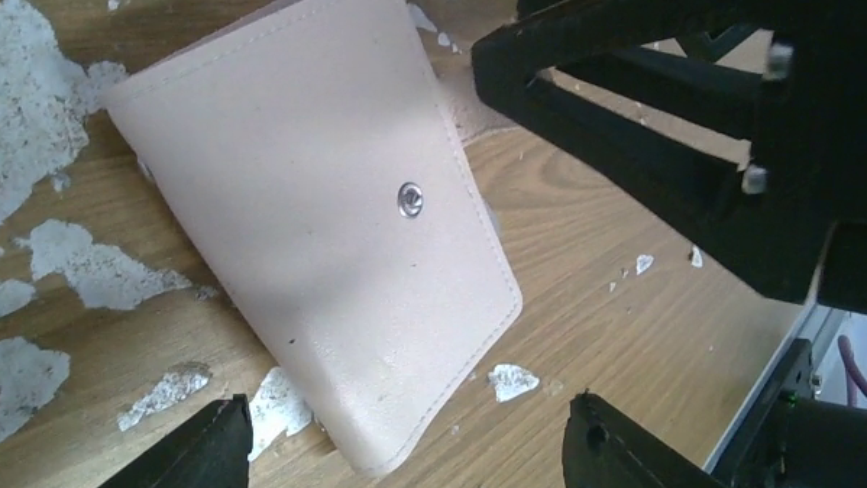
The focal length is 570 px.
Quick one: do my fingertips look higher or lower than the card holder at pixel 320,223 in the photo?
lower
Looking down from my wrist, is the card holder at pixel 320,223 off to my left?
yes
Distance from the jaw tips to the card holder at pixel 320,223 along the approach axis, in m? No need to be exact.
approximately 0.04 metres
